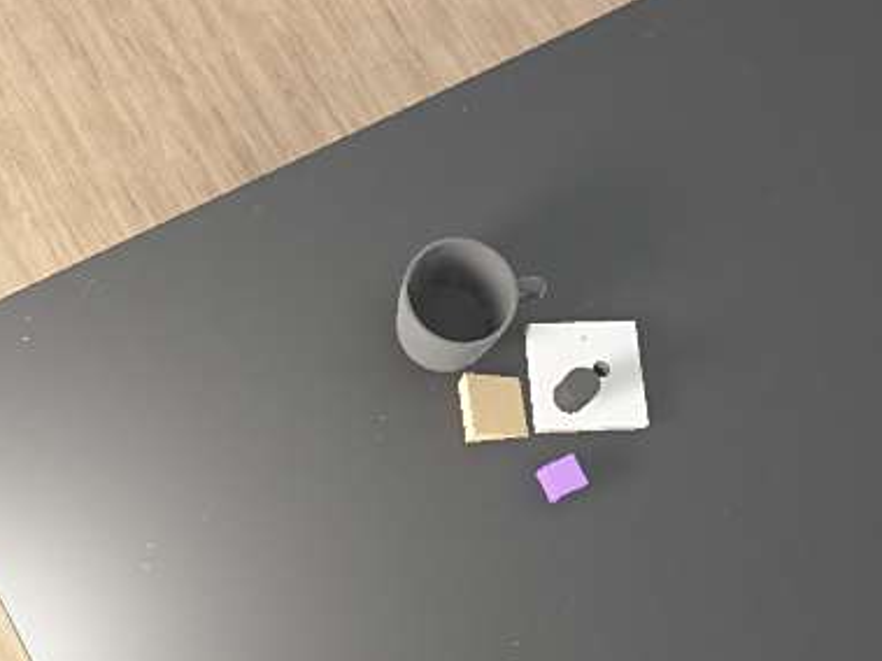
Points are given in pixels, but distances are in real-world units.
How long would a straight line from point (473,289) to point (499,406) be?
about 0.11 metres
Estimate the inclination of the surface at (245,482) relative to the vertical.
about 90°
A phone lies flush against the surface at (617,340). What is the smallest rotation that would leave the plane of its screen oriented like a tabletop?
about 0°
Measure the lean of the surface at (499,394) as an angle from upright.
about 60°
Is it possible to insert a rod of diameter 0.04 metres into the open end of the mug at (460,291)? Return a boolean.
true
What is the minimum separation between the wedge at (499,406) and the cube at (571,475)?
about 0.03 metres
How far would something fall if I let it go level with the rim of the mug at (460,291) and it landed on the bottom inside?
about 0.08 metres
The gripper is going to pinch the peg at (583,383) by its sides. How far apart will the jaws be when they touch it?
about 0.03 metres
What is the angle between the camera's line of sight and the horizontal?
about 69°
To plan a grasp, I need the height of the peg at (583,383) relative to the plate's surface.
about 0.04 metres
